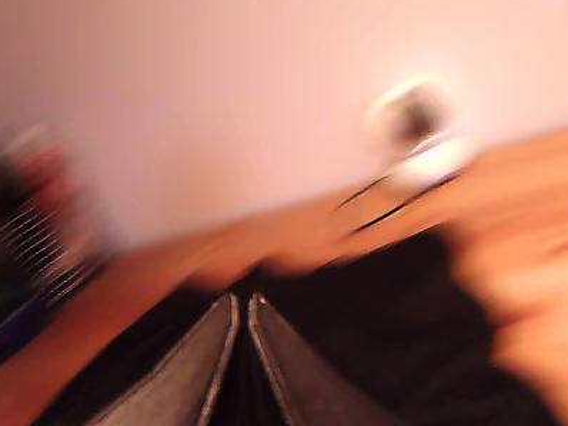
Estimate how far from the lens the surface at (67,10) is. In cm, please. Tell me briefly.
In this image, the depth of the surface at (67,10) is roughly 88.2 centimetres.
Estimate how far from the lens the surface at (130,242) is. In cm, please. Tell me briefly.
In this image, the depth of the surface at (130,242) is roughly 106.5 centimetres.
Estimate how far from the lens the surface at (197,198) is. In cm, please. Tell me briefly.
In this image, the depth of the surface at (197,198) is roughly 98.6 centimetres.
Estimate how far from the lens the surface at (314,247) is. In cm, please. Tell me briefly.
In this image, the depth of the surface at (314,247) is roughly 77.5 centimetres.
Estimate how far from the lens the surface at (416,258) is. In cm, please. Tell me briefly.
In this image, the depth of the surface at (416,258) is roughly 64.2 centimetres.
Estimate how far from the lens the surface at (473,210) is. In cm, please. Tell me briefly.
In this image, the depth of the surface at (473,210) is roughly 69.0 centimetres.
